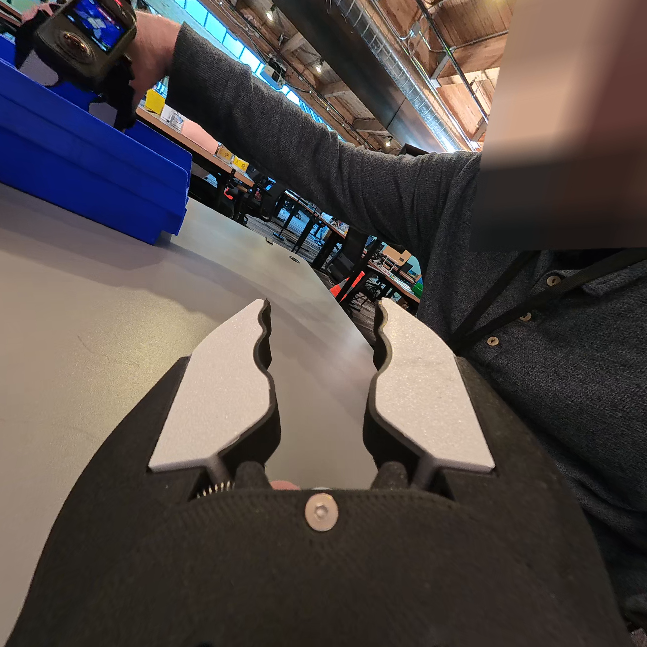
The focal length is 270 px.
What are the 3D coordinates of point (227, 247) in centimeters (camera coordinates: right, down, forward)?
(-18.0, -14.3, 50.8)

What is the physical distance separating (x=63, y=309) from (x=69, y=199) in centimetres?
17.9

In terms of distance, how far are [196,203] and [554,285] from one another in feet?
2.239

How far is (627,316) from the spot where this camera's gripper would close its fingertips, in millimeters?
296

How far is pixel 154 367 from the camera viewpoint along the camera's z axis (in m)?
0.193

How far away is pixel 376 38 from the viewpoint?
3044mm

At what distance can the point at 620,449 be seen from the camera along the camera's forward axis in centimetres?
24.2

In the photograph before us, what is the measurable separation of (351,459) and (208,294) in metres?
0.238

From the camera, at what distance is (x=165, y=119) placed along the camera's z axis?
60.32 inches

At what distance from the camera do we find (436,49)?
11.375 feet

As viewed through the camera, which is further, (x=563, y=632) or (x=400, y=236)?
(x=400, y=236)

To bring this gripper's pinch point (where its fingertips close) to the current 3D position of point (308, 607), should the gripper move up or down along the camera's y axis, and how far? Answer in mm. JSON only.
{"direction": "down", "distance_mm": 51}

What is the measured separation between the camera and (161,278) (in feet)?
0.957

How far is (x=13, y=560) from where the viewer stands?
9.4cm

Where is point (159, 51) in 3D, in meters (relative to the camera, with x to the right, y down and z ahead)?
(-0.201, -0.333, 0.332)

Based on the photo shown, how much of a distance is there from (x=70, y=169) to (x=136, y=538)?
36.6cm

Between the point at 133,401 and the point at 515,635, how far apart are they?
190mm

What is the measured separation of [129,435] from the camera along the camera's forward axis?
6.6 centimetres

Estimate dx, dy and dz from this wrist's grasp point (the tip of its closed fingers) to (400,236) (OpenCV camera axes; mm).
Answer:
(128, -134, 307)

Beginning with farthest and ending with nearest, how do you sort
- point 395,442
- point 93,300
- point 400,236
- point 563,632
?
point 400,236 > point 93,300 > point 395,442 > point 563,632

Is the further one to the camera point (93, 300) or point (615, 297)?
point (615, 297)

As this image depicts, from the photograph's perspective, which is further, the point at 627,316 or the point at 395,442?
the point at 627,316

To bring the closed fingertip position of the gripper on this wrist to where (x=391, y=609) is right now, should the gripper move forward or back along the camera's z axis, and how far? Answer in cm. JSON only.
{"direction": "back", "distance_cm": 10.4}

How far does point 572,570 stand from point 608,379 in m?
0.302

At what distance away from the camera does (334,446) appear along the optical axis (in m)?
0.233

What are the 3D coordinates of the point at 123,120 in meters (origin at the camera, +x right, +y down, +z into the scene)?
(-0.257, -0.262, 0.350)

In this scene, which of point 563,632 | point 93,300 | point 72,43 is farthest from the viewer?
point 72,43
